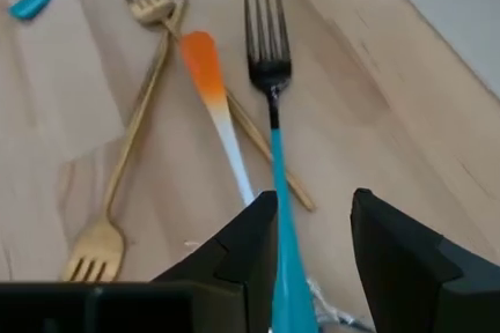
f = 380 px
**Question:** Which way would a fan aimed from the teal handle at (27, 8) at the blue handle at (294, 318) push the air, right or left as seen by the camera?
**Answer:** right

**Question:** If the gripper always grabs whichever remaining object is closest to the camera, would it grab the teal handle at (27, 8) earlier than the blue handle at (294, 318)?
**Answer:** no

**Question:** Assuming the teal handle at (27, 8) and the blue handle at (294, 318) were identical in real size, which would cover more pixels, the teal handle at (27, 8) or the blue handle at (294, 318)?
**Answer:** the blue handle

**Question:** Turn this picture through a full turn: is the teal handle at (27, 8) then on the right or left of it?
**Answer:** left

